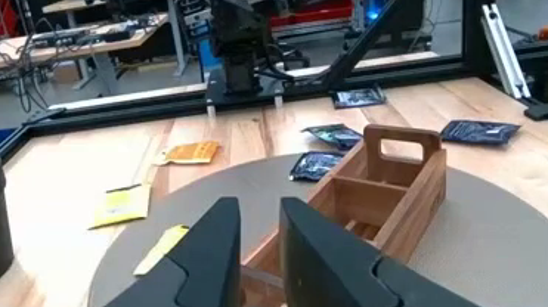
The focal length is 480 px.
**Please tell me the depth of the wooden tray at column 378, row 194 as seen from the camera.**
15.4 inches

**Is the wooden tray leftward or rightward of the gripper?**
right

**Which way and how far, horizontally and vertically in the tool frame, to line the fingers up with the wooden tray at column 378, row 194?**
4.8 inches to the right and 4.8 inches down

